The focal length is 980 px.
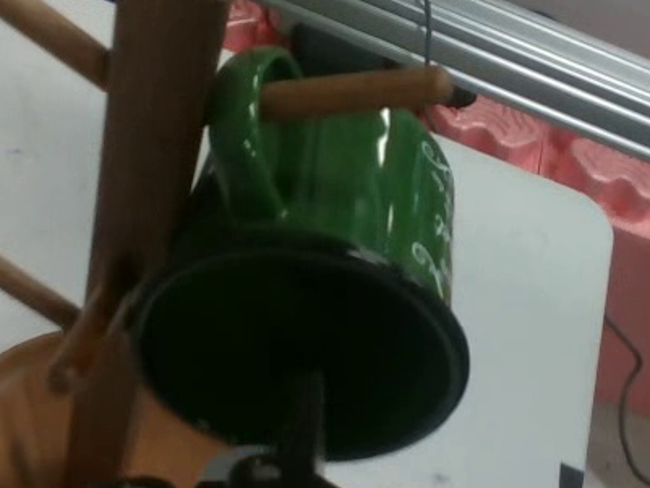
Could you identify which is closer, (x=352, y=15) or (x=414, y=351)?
(x=414, y=351)

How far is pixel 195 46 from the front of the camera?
0.216 metres

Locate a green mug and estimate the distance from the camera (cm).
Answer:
(323, 303), 28.1 cm

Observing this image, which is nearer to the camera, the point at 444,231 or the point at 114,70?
the point at 114,70

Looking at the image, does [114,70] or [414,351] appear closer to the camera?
[114,70]

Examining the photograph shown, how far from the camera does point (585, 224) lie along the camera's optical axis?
24.71 inches

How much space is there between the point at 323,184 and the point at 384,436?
74mm

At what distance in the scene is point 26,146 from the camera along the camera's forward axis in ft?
1.860

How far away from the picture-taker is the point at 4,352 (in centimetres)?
46.3

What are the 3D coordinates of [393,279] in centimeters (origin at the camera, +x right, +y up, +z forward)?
(1.6, -0.8, 23.1)

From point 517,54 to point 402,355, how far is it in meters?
0.564

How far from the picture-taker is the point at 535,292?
58.5 centimetres

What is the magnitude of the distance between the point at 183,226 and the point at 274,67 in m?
0.049

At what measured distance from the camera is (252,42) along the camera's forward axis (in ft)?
3.092

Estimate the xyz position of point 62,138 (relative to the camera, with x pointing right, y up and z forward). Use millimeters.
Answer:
(-151, 61, 576)

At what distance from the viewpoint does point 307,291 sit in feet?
0.926

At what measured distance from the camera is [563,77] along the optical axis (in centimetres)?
79.4

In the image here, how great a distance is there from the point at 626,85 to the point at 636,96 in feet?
0.046
